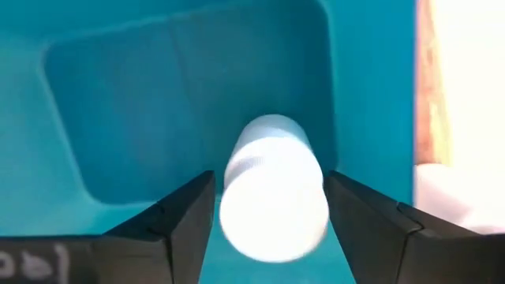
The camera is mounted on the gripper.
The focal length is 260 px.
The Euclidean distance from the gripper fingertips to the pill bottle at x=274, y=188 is 0.030 metres.
